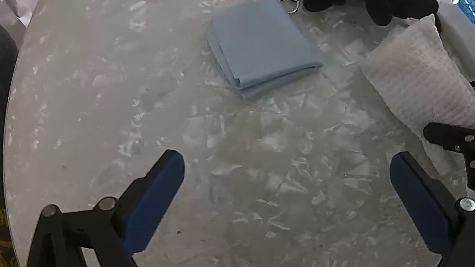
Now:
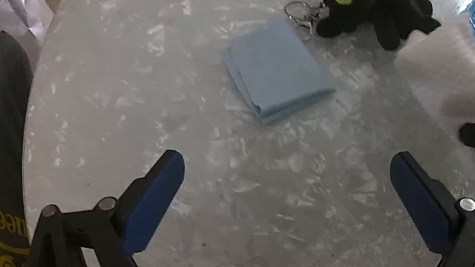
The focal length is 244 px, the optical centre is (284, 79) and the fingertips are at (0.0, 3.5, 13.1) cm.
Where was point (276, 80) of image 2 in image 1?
[259, 53]
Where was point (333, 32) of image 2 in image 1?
[322, 6]
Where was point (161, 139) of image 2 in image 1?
[136, 117]
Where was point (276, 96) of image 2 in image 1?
[258, 69]
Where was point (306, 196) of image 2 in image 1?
[291, 180]
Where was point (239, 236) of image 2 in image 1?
[217, 223]
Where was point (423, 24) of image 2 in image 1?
out of view
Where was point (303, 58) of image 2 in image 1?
[289, 32]
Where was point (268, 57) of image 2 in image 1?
[251, 29]
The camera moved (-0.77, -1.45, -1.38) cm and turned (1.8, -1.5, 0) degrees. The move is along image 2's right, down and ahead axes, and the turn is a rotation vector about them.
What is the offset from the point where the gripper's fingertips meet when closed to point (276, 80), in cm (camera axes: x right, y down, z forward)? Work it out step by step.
In image 1: (259, 53)
Lens distortion: small
Corrected for the turn = (259, 53) rotated by (-1.8, 1.5, 0) degrees = (266, 61)
Shift in y = 61 - 80 = -19 px
Pixels from centre = 61 - 79 = -18 px
Depth = (focal length * move down - pixels from centre * move ahead) / shift = (244 * (-1.45) - (-18) * (-1.38)) / (-19) = (-353.8 - 24.84) / (-19) = -378.64 / (-19) = 19.9 cm
Right of the camera = (x - centre x) * depth / focal length = (276 - 284) * 19.9 / 244 = -0.7 cm
Down from the camera = (y - centre y) * depth / focal length = (80 - 79) * 19.9 / 244 = 0.1 cm
Offset = (right, down, depth) - fingertips = (-0.7, 0.1, 19.9) - (0.0, 3.5, 13.1) = (-0.7, -3.4, 6.8) cm
Between the fingers? no
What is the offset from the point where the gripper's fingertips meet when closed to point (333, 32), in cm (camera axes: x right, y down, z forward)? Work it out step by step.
In image 1: (322, 6)
Lens distortion: too large to triangulate
Depth by eye ≈ 22.7 cm
Right of the camera ≈ 4.7 cm
Down from the camera ≈ -4.5 cm
Offset = (right, down, depth) - fingertips = (4.7, -4.5, 22.7) - (0.0, 3.5, 13.1) = (4.7, -8.0, 9.6) cm
Between the fingers? no
